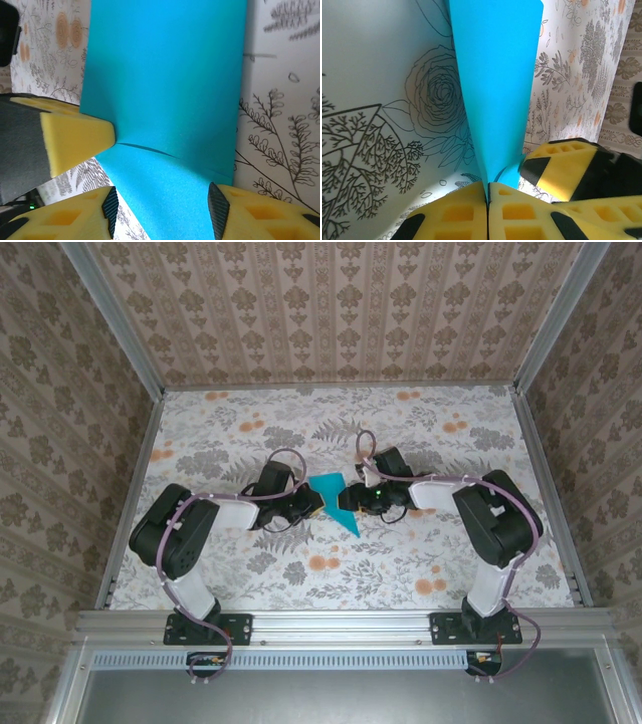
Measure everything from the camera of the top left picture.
Q1. hey which is further back, the paper plane seen at x=165, y=75 or the surface at x=257, y=94
A1. paper plane seen at x=165, y=75

Q2. Is the surface at x=258, y=49 at less than 10 cm from the camera? (yes/no)
A2. yes

Q3. The surface at x=308, y=161 vs the surface at x=3, y=181: is the first one nearer the camera? (yes/no)
A3. yes

Q4. Estimate the real-world distance between the surface at x=257, y=94 and the surface at x=258, y=49. In centimeters, please.
A4. 2

Q5. The surface at x=205, y=157 — depth? In centimeters, please.
A5. 10

Q6. Find the distance between the surface at x=111, y=208 and the camera. In centimeters, please.
A6. 8

Q7. From where this photo was taken, how far away is the surface at x=75, y=128? In centimeters, please.
A7. 11

Q8. If I drew a straight line from the paper plane seen at x=165, y=75 to the surface at x=205, y=157, how long would it be? In centimeters, please.
A8. 5

